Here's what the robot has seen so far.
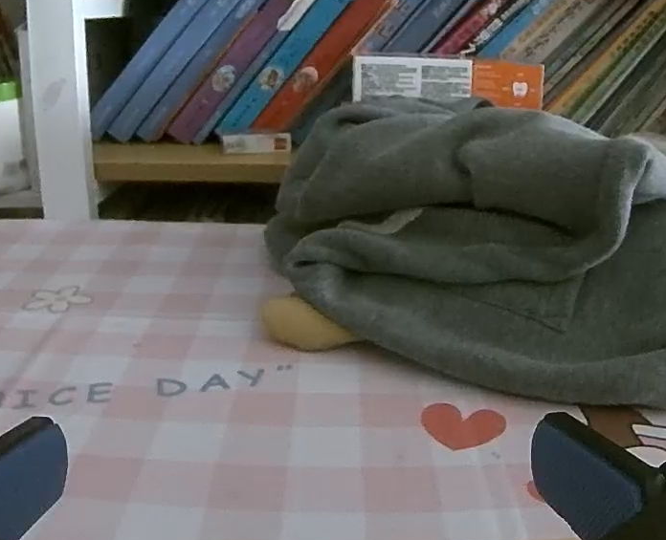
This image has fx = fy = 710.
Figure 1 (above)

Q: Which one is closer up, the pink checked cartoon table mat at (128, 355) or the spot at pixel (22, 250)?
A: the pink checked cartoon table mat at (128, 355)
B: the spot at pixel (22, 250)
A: A
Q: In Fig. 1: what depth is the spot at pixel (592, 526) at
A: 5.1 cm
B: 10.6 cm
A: B
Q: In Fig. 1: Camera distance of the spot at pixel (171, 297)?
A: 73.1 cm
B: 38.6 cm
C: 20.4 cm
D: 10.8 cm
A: B
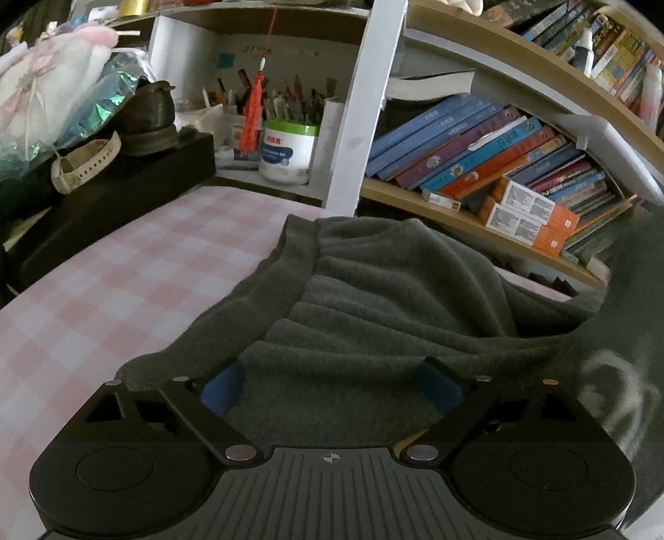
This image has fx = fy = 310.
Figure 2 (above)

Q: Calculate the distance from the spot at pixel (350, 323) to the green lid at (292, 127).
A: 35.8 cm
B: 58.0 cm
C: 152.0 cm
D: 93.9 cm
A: A
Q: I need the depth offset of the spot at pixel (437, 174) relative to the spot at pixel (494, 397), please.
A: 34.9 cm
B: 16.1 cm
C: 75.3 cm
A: A
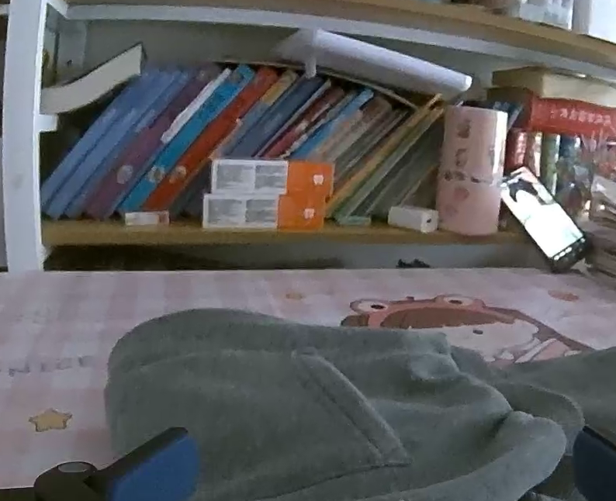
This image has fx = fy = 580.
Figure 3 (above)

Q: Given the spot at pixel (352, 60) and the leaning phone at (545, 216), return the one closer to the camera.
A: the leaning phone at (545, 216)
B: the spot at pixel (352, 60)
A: B
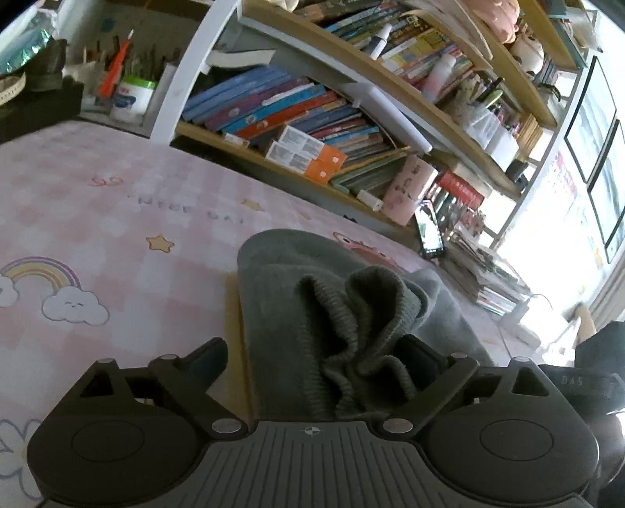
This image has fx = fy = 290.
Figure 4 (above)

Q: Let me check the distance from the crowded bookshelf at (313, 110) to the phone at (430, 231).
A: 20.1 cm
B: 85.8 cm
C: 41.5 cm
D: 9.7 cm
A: C
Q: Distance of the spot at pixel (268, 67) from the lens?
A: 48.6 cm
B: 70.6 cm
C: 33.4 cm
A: A
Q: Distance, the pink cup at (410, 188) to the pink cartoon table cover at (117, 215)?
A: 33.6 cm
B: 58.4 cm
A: B
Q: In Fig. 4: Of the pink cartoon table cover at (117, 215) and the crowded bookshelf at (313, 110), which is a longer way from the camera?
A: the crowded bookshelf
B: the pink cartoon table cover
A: A
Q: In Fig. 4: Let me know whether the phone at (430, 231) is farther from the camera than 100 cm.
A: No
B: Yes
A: A
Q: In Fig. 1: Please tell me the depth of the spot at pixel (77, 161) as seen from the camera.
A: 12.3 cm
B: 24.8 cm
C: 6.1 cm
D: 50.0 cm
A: D
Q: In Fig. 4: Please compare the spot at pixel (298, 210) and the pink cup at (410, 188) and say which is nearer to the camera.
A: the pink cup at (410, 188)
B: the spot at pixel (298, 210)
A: B
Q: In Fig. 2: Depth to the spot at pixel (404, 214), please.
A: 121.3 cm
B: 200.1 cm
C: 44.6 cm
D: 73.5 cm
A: C
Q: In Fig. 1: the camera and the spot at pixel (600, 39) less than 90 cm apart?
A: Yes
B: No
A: A
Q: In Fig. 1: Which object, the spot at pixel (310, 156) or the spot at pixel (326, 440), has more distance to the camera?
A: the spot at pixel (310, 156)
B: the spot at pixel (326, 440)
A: A
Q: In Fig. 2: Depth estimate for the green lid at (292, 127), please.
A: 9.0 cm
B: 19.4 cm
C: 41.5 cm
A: C
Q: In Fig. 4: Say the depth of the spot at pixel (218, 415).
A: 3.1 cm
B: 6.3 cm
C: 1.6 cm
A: B
